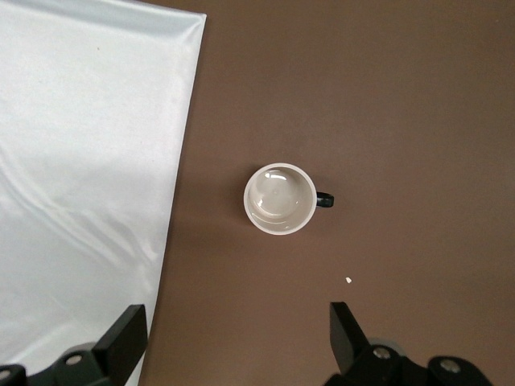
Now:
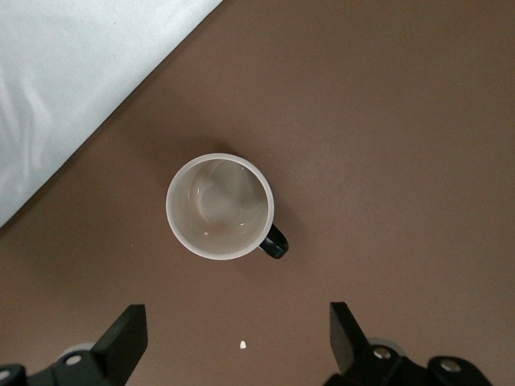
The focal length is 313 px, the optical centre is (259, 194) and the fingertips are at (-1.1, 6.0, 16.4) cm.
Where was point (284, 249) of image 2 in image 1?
[332, 198]
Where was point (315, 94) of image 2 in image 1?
[283, 98]
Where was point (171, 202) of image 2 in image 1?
[255, 214]
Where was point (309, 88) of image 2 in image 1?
[277, 97]
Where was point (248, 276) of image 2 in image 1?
[321, 232]
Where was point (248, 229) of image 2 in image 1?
[302, 202]
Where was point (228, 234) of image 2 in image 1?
[293, 214]
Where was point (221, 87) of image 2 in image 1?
[226, 134]
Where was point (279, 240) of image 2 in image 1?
[325, 195]
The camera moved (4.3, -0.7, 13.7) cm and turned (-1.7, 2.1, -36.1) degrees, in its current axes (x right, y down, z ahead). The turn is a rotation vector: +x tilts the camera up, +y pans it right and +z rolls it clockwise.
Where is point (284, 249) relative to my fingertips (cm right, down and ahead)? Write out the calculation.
In image 1: (332, 198)
Lens distortion: small
Corrected for the turn = (332, 198) rotated by (1.7, -2.1, 36.1) degrees = (307, 228)
Shift in x = 307 - 284 = 23 px
Pixels from centre = 307 - 259 = 48 px
Depth = (focal length * move right - pixels from centre * move ahead) / shift = (313 * 4.3 - 48 * 13.7) / 23 = (1345.9 - 657.6) / 23 = 688.3 / 23 = 29.9 cm
Right of the camera = (x - centre x) * depth / focal length = (284 - 259) * 29.9 / 313 = 2.4 cm
Down from the camera = (y - centre y) * depth / focal length = (249 - 194) * 29.9 / 313 = 5.3 cm
From the fingertips = (right, down, depth) - fingertips = (2.4, 5.3, 29.9) - (-1.1, 6.0, 16.4) = (3.5, -0.7, 13.5) cm
Between the fingers? no
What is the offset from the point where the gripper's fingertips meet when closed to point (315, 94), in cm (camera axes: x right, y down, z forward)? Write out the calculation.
In image 1: (283, 98)
Lens distortion: small
Corrected for the turn = (283, 98) rotated by (1.7, -2.1, 36.1) degrees = (327, 118)
Shift in y = 118 - 94 = 24 px
Pixels from centre = 118 - 194 = -76 px
Depth = (focal length * move down - pixels from centre * move ahead) / shift = (313 * (-0.7) - (-76) * 13.7) / 24 = (-219.1 - (-1041.2)) / 24 = 822.1 / 24 = 34.3 cm
Right of the camera = (x - centre x) * depth / focal length = (315 - 259) * 34.3 / 313 = 6.1 cm
Down from the camera = (y - centre y) * depth / focal length = (94 - 194) * 34.3 / 313 = -11.0 cm
From the fingertips = (right, down, depth) - fingertips = (6.1, -11.0, 34.3) - (-1.1, 6.0, 16.4) = (7.2, -17.0, 17.9) cm
Between the fingers? no
